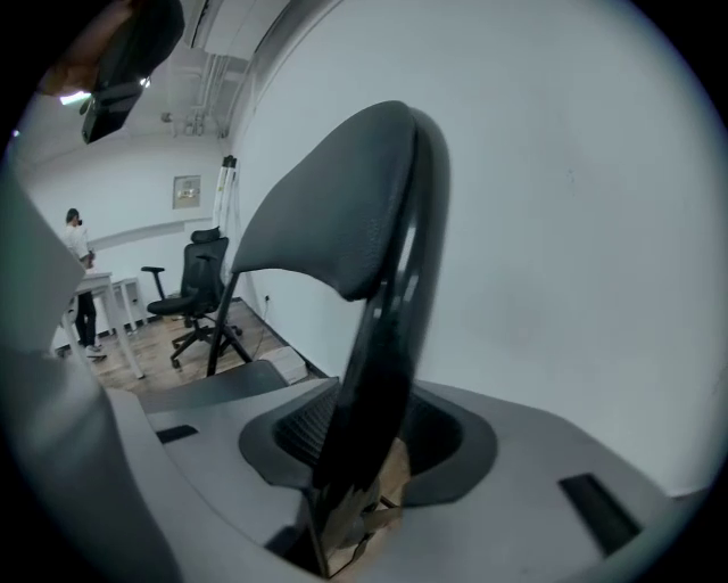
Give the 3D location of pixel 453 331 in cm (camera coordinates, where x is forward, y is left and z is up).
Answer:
(33.9, -18.6, -8.5)

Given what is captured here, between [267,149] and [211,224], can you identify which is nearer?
[267,149]

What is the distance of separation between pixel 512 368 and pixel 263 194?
140.8cm

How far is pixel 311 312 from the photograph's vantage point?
0.763m

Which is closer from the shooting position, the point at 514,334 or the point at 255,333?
the point at 514,334

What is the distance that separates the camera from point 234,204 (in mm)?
1781

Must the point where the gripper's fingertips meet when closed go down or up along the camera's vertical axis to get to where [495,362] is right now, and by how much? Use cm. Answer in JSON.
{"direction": "down", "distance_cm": 9.0}

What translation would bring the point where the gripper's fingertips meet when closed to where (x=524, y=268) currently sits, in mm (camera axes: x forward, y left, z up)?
(116, -269, 92)

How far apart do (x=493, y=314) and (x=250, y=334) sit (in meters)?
1.809

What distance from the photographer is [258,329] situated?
5.022ft

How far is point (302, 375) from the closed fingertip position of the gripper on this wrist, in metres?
1.008

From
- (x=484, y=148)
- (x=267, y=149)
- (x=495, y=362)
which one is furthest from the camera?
(x=267, y=149)

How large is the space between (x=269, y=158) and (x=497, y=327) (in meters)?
1.306

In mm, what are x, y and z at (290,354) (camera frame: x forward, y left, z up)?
(1023, 486, -405)

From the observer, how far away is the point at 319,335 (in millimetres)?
771

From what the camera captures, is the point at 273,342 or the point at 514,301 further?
the point at 273,342

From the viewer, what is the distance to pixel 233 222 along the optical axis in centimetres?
189.1

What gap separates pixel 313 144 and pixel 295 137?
198 millimetres

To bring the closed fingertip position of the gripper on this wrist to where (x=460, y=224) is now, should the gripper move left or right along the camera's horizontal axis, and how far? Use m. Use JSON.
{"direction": "right", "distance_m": 0.178}

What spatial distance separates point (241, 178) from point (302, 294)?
5.589ft

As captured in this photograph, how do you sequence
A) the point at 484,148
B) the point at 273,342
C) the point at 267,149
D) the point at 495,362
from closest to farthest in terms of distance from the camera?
the point at 484,148
the point at 495,362
the point at 267,149
the point at 273,342

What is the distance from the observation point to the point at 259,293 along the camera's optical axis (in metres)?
1.414

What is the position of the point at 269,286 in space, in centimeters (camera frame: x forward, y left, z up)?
(114.9, 70.1, 3.9)

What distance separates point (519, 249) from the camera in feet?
0.732

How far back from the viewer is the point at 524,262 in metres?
0.221

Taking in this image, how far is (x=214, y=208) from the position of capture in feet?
4.831

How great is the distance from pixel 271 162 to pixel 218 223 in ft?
4.636
